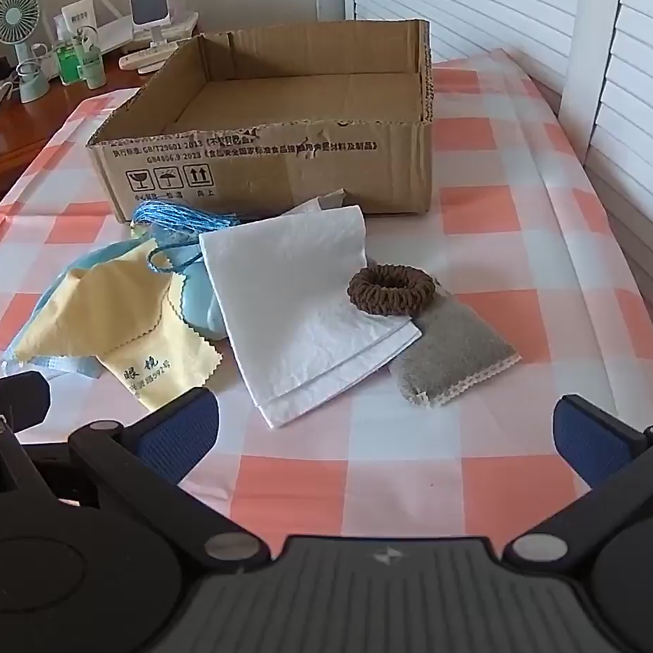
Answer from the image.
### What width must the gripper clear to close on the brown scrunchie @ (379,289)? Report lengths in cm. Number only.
4.8

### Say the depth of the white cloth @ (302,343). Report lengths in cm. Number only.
28.1

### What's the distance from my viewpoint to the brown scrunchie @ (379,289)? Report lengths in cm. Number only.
28.4

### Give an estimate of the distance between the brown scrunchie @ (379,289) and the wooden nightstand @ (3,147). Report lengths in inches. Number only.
27.5

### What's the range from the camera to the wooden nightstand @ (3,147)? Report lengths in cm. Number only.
61.5

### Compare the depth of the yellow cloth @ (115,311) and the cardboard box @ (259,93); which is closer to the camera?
yellow cloth

